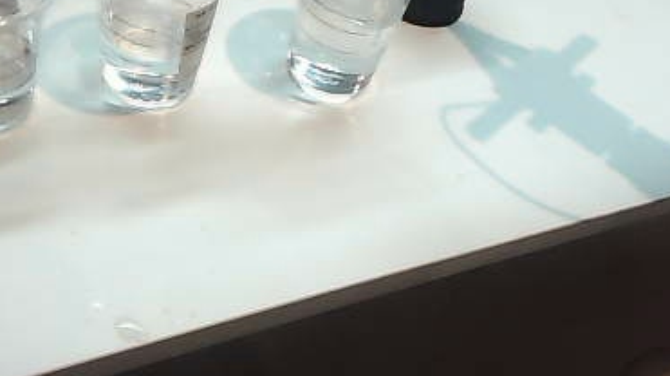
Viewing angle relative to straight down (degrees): 41°
